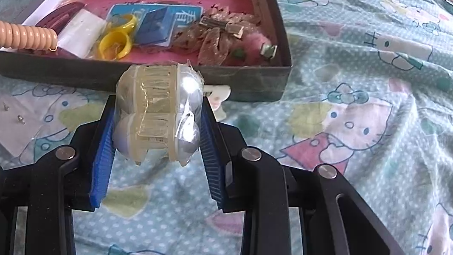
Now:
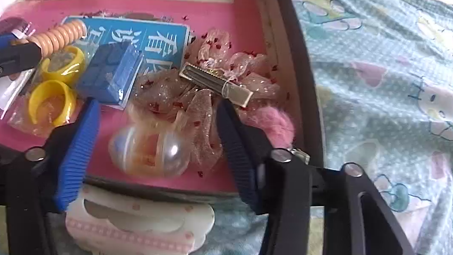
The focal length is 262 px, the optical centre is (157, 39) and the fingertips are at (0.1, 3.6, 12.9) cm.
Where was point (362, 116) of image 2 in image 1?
[322, 46]
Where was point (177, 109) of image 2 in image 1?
[199, 42]
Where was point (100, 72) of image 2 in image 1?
[151, 23]
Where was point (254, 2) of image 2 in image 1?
out of view
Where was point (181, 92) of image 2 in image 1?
[201, 33]
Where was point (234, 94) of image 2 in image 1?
[233, 29]
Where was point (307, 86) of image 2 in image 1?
[280, 31]
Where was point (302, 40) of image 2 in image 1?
[278, 8]
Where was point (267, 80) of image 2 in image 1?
[253, 24]
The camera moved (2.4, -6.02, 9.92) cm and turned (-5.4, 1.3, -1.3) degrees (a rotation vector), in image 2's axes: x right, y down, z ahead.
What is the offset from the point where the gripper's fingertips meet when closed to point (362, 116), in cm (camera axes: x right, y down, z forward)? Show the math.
Same point in image 1: (322, 46)
Lens distortion: too large to triangulate
Estimated depth ≈ 12.5 cm
Right of the camera ≈ 13.3 cm
Down from the camera ≈ 5.0 cm
From the fingertips = (right, down, depth) - fingertips = (13.3, 5.0, 12.5) - (0.1, 3.6, 12.9) = (13.2, 1.4, -0.4) cm
Between the fingers? no
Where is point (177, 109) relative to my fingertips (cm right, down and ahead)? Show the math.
Same point in image 1: (199, 42)
Lens distortion: small
Without the rotation = (199, 42) rotated by (5.4, -1.3, 1.3) degrees = (193, 18)
Parallax in y = 18 - 109 = -91 px
Pixels from centre = 18 - 39 = -21 px
Depth = (focal length · move down - pixels from centre · move ahead) / parallax = (262 · (-6.02) - (-21) · 9.92) / (-91) = (-1577.24 - (-208.32)) / (-91) = -1368.92 / (-91) = 15.0 cm
Right of the camera ≈ 1.2 cm
Down from the camera ≈ 4.2 cm
From the fingertips = (right, down, depth) - fingertips = (1.2, 4.2, 15.0) - (0.1, 3.6, 12.9) = (1.1, 0.6, 2.1) cm
Between the fingers? no
